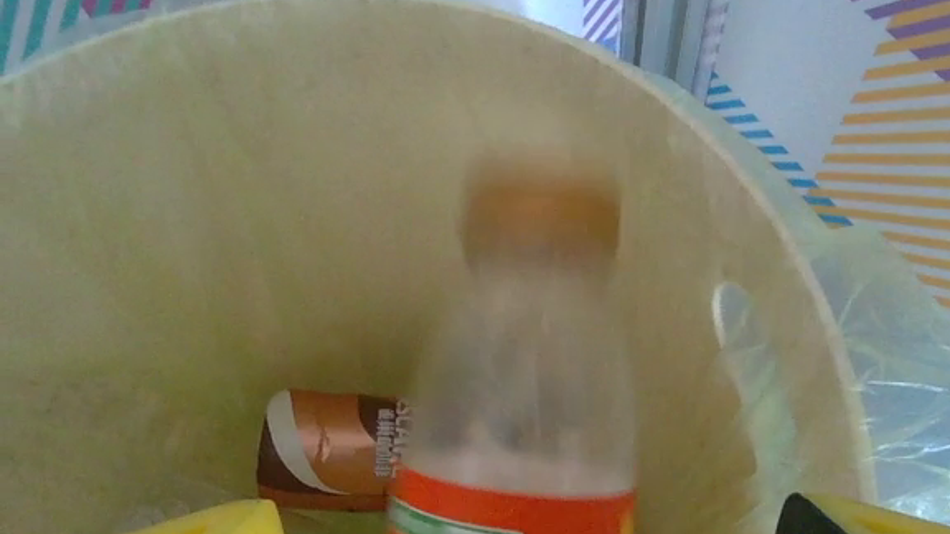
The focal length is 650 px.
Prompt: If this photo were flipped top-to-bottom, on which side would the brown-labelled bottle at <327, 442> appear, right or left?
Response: left

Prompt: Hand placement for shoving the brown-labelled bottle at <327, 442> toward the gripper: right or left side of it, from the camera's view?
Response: left

